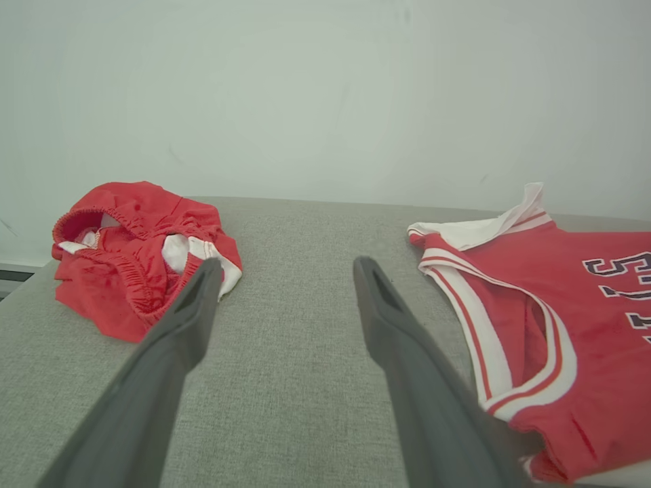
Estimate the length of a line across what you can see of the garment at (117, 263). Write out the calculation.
Actual size ≈ 16.9 cm
Edge pixels: (56, 297), (216, 211)
Size in pixels = √((216 - 56)² + (297 - 211)²) = 182 px
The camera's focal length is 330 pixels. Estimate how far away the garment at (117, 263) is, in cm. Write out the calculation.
Distance from the camera = focal length · actual size / size in pixels = 330 · 16.9 / 182 = 30.6 cm
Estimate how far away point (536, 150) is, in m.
0.551
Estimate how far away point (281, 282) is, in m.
0.296
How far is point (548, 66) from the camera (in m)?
0.489
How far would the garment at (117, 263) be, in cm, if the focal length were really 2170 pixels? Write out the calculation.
Distance from the camera = focal length · actual size / size in pixels = 2170 · 16.9 / 182 = 201.5 cm
